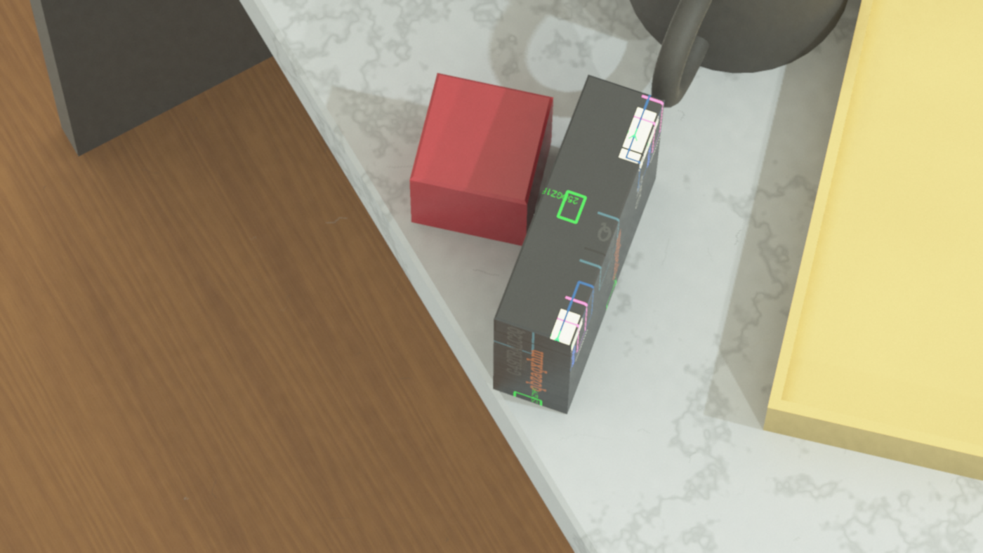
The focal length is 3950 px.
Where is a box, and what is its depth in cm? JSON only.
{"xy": [576, 244], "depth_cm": 134.6}
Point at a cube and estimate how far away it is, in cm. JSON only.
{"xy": [481, 159], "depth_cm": 139.0}
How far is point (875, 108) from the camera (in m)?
1.440
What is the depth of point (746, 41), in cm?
142.3
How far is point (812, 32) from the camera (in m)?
1.435
